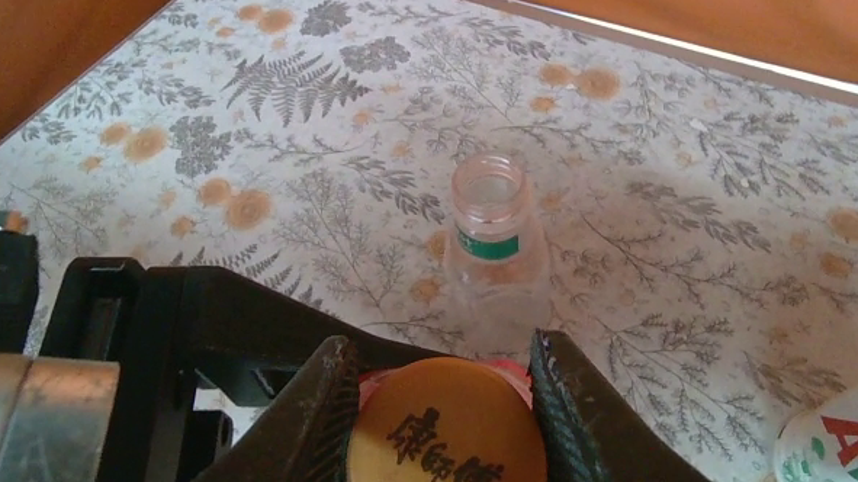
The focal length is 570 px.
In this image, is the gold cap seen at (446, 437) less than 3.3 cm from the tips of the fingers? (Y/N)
Y
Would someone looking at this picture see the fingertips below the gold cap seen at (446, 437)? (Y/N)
N
